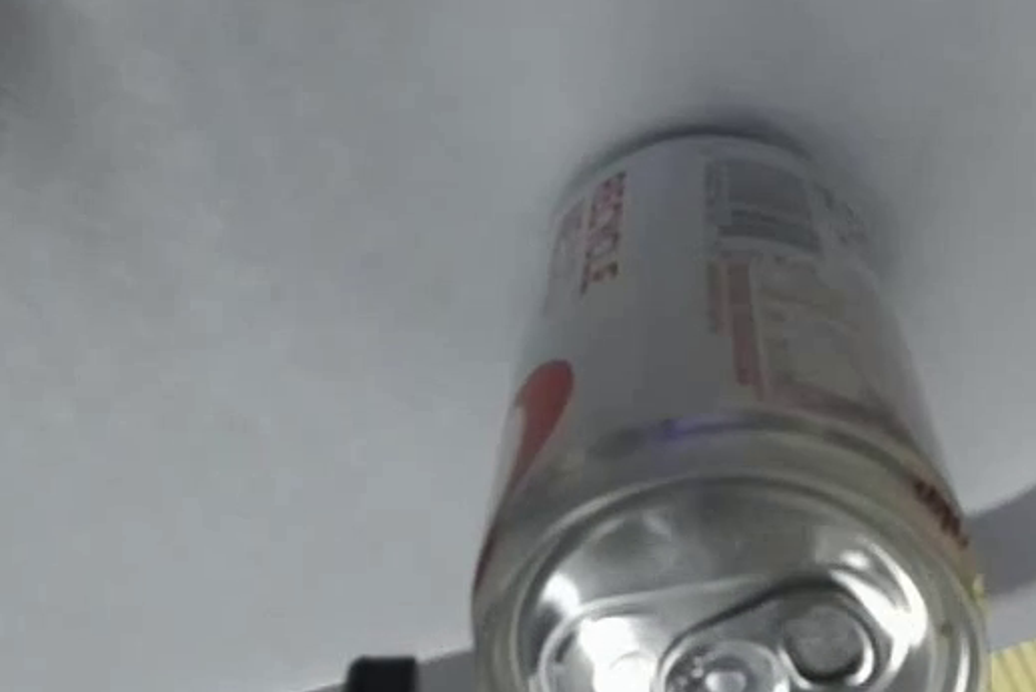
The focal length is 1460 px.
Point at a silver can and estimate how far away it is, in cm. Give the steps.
Pixel: (730, 360)
Endpoints: (476, 562), (933, 447)
Apparent size = sqrt((933 - 476)^2 + (562 - 447)^2) = 471 px
True size ≈ 5.0 cm
Distance from the camera = focal length * true size / apparent size = 1460 * 5.0 / 471 = 15.5 cm
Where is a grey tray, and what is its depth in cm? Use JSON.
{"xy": [149, 438], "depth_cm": 26.6}
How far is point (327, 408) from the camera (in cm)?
26.1
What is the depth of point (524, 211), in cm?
23.8
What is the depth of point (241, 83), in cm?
23.0
